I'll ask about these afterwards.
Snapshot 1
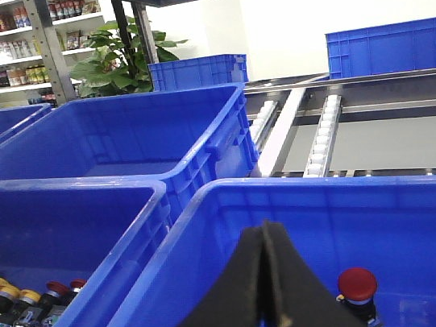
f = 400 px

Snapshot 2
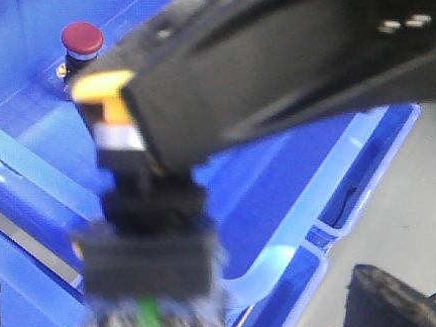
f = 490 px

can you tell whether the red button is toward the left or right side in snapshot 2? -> Left.
